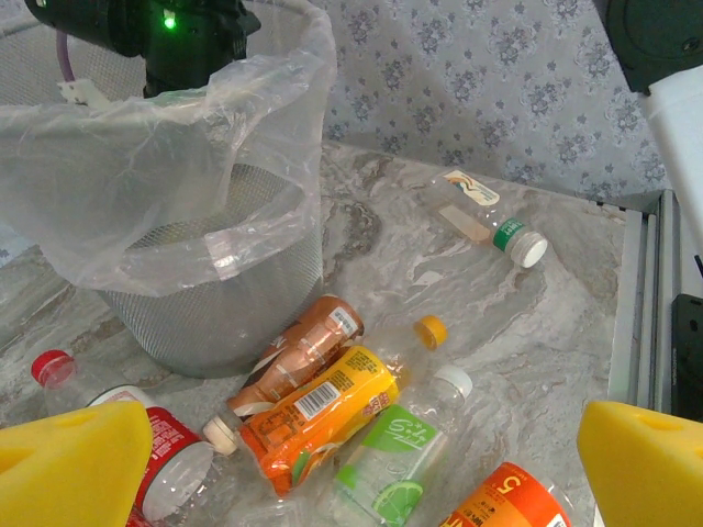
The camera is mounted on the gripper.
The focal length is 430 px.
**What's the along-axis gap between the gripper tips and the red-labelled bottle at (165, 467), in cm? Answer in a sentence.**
Moving straight along its axis, the tool tip reaches the level of the red-labelled bottle at (165, 467) after 14.2 centimeters.

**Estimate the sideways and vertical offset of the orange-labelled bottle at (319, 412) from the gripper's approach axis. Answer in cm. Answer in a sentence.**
Aligning the claw with the orange-labelled bottle at (319, 412) in the gripper frame takes 3.2 centimeters left and 17.4 centimeters down.

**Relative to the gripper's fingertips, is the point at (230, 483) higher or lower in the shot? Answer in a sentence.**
The point at (230, 483) is lower in the shot.

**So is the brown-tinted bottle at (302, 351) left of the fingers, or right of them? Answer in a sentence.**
To reach the brown-tinted bottle at (302, 351), the hand has to go left.

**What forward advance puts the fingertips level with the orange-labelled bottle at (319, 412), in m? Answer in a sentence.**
Projected onto the approach axis, the distance from the fingertips to the orange-labelled bottle at (319, 412) comes to 0.180 meters.

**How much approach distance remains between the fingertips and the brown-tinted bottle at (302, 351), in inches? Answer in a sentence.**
Measured along the approach axis, the fingertips are short of the brown-tinted bottle at (302, 351) by 9.3 inches.

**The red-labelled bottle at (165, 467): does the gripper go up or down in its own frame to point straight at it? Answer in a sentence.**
To aim directly at the red-labelled bottle at (165, 467), the end effector must shift, in its own frame, down.

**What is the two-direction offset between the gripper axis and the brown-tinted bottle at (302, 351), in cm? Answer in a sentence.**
The in-plane displacement from the gripper axis to the brown-tinted bottle at (302, 351) amounts to 5.1 centimeters left and 15.8 centimeters down.

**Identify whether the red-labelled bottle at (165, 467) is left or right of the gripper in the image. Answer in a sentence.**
From the hand's current position, the red-labelled bottle at (165, 467) is to the left.

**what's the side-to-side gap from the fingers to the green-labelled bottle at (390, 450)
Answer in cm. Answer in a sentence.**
Measured sideways from the fingers, the position of the green-labelled bottle at (390, 450) is 2.1 centimeters right.

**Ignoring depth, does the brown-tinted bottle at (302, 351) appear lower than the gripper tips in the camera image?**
No.

